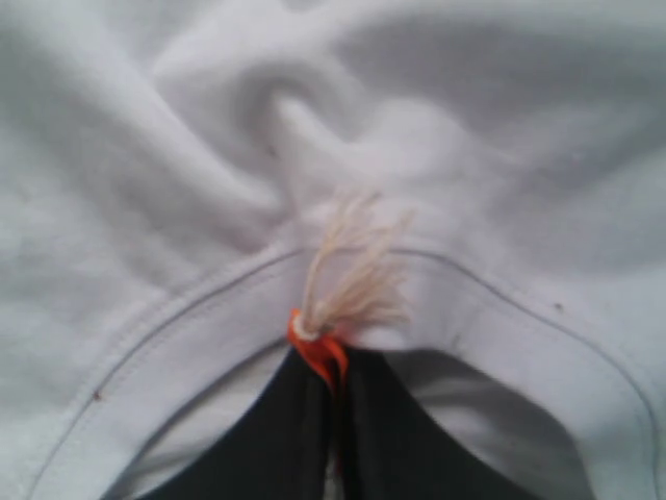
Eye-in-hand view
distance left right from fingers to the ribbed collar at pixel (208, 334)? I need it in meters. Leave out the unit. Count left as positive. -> 0.029
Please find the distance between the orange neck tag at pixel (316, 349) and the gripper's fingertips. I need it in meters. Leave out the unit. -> 0.020
